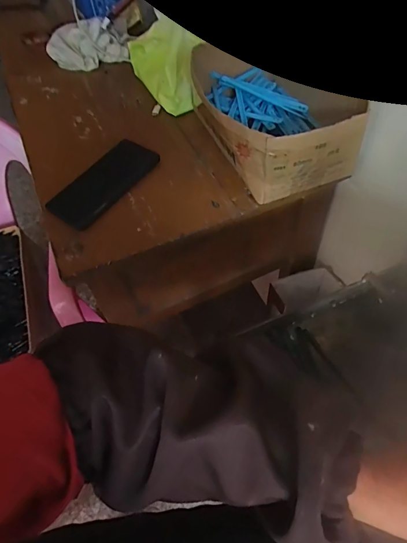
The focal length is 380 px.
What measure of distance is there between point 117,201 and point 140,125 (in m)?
0.169

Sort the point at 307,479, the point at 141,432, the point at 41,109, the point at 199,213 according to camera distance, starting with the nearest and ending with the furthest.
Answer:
1. the point at 307,479
2. the point at 141,432
3. the point at 199,213
4. the point at 41,109

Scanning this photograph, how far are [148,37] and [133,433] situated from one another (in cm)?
63.1

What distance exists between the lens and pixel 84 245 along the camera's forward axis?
0.487 m

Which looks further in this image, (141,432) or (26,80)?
(26,80)

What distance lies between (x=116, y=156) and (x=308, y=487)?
0.494 m

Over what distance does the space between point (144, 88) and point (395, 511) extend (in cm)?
66.4

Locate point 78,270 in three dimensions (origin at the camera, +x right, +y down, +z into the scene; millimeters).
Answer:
(-151, -2, 459)

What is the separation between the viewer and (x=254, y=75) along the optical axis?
60.8 cm

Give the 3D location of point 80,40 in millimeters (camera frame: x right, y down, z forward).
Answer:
(-223, -416, 685)

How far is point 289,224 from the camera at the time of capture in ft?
2.166

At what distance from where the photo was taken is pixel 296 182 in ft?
1.592

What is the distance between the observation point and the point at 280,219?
2.114ft

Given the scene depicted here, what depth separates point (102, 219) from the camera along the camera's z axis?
0.505 metres

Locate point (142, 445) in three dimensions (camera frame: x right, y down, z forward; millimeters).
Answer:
(-36, 103, 225)

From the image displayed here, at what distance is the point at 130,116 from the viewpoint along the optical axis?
24.78 inches

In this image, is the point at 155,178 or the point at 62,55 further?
the point at 62,55

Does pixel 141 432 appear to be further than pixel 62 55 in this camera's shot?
No

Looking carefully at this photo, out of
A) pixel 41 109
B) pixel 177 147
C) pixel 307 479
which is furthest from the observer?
pixel 41 109

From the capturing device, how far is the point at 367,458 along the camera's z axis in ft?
0.690

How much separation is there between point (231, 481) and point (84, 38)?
29.54 inches

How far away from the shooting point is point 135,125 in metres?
0.612

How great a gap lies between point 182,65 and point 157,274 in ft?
1.039
